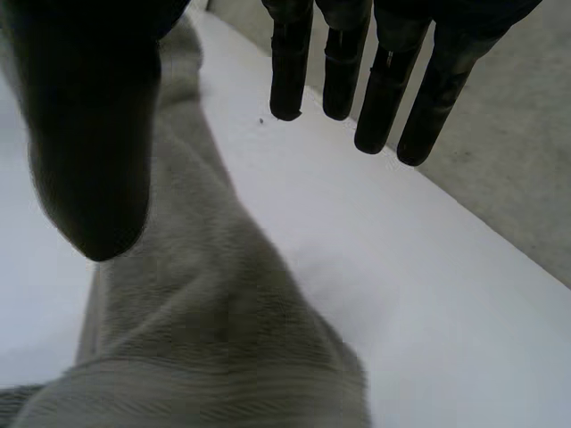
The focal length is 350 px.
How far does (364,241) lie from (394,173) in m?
0.225

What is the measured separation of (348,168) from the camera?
58.6cm

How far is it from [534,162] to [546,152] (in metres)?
0.021

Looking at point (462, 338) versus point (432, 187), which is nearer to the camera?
point (462, 338)

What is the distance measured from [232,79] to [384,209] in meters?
0.376

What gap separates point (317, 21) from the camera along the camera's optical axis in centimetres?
76.6

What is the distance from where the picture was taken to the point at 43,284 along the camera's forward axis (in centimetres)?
27.7

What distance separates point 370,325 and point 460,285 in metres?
0.185

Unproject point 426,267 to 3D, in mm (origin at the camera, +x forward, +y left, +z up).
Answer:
(480, -198, -78)

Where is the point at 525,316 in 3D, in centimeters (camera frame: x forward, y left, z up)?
(47.6, -33.3, -14.4)

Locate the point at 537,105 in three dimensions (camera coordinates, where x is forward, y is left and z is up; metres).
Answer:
(0.553, -0.405, 0.168)

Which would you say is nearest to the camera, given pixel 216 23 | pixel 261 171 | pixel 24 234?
pixel 24 234

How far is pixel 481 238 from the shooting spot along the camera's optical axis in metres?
0.590

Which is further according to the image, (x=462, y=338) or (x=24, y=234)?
(x=462, y=338)

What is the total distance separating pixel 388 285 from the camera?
0.426 m

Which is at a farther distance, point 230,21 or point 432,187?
point 230,21

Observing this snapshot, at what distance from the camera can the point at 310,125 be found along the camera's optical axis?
0.640 meters

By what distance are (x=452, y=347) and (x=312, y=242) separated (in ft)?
0.637

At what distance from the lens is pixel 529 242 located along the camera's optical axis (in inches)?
23.58

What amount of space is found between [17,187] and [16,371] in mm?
173

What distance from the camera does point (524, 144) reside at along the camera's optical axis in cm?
57.4

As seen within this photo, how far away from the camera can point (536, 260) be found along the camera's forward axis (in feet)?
1.956

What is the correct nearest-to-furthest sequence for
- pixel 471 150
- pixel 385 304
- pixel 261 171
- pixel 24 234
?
pixel 24 234 < pixel 385 304 < pixel 261 171 < pixel 471 150
